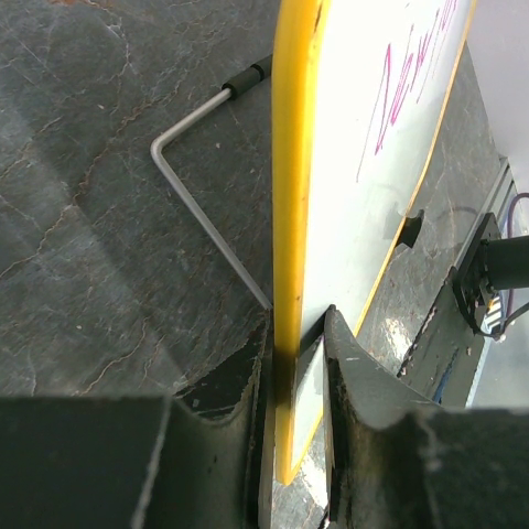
The side of the gripper that the board at (364, 71) is on is the right.
For the fingertips to be even with the board at (364, 71), the arm must advance 8 millimeters.
